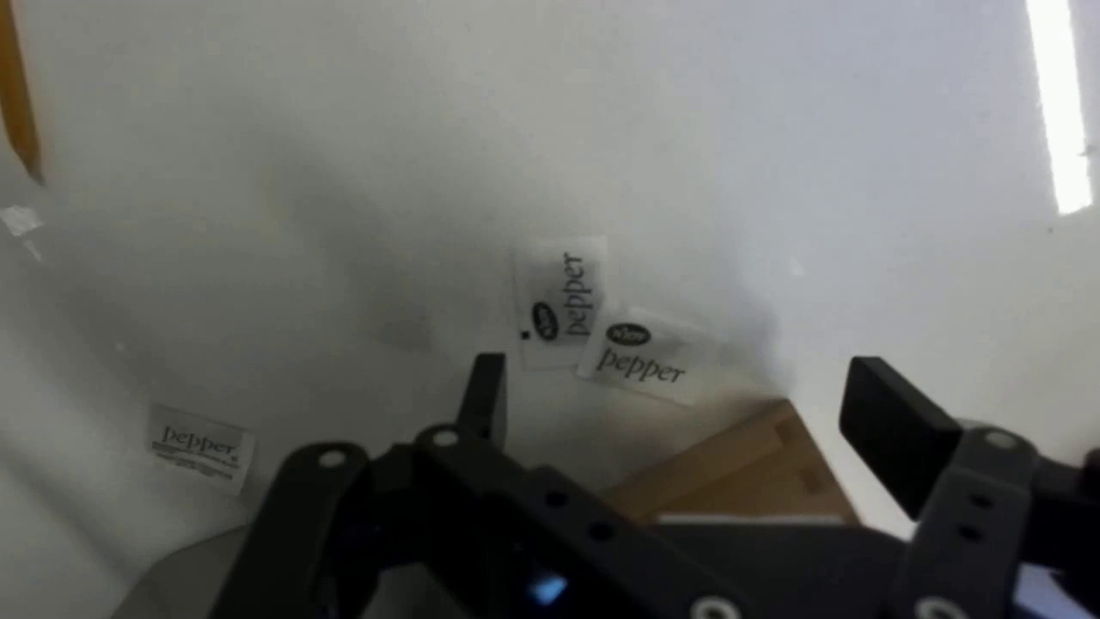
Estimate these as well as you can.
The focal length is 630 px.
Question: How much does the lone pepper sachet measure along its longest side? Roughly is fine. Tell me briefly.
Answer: 33 mm.

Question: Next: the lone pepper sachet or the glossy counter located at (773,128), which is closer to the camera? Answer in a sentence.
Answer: It's the glossy counter.

